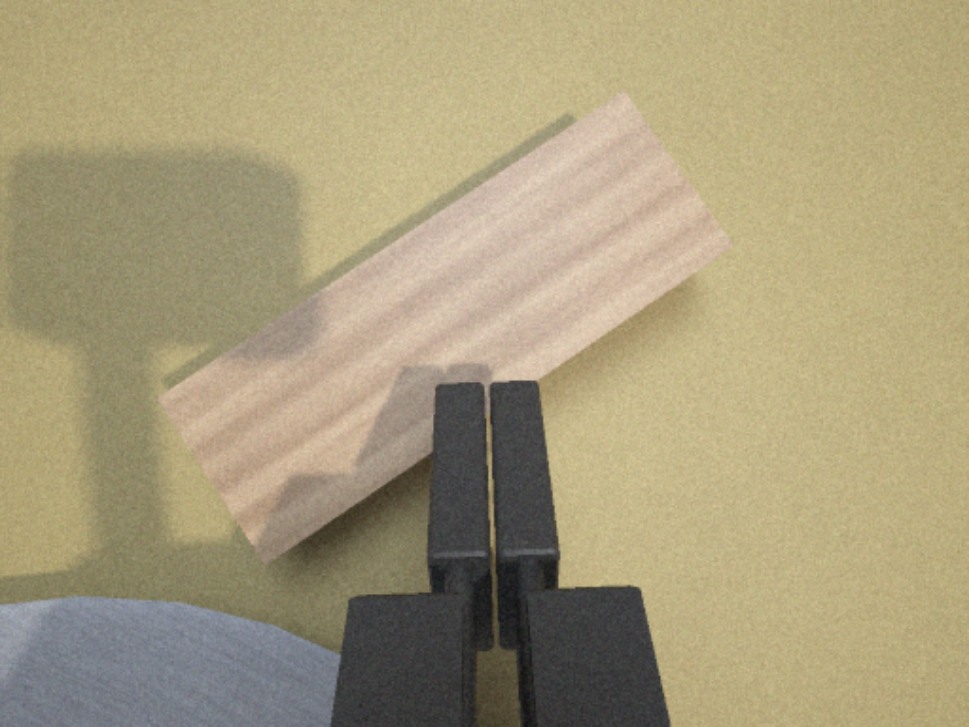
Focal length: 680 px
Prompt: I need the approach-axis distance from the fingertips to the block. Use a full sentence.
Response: The remaining forward travel before the fingers are even with the block is 1.0 in.

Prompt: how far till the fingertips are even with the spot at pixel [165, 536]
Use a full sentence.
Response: The forward distance from the fingertips along the gripper's axis to the spot at pixel [165, 536] is 0.4 in.

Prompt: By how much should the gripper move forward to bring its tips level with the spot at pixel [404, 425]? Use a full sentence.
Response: Measured along the approach axis, the fingertips are short of the spot at pixel [404, 425] by 0.4 in.

